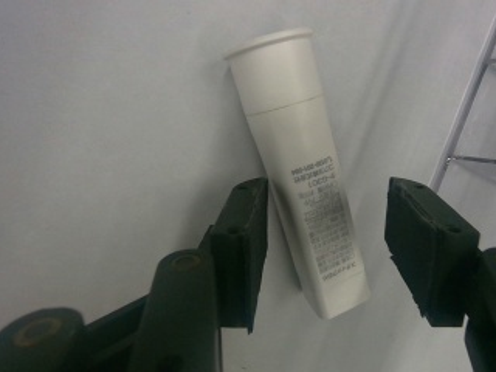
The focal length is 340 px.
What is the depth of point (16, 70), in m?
0.091
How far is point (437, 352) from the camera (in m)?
0.153
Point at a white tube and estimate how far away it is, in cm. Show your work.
Position in the image: (303, 166)
Endpoints: (264, 35), (354, 306)
Span in pixels = sqrt((354 - 264)^2 + (306 - 35)^2) = 286 px
Physical span ≈ 9.0 cm
Depth = focal length * physical span / span in pixels = 340 * 9.0 / 286 = 10.7 cm
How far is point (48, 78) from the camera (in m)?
0.093
